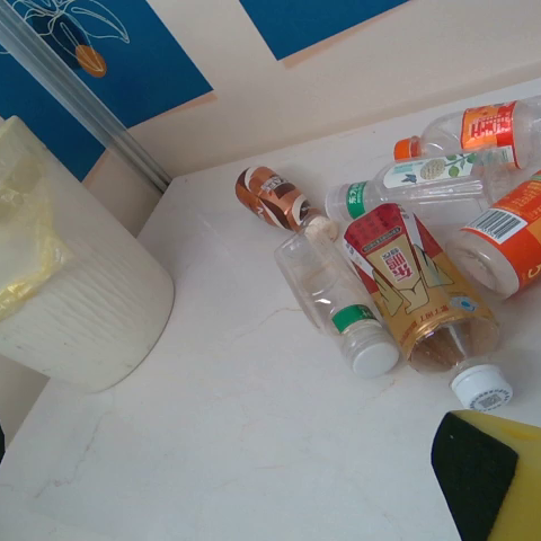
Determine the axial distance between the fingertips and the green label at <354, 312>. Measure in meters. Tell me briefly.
Around 0.239m forward.
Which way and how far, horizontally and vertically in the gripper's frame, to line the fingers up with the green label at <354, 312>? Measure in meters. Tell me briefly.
Shift 0.113m to the right and 0.121m down.
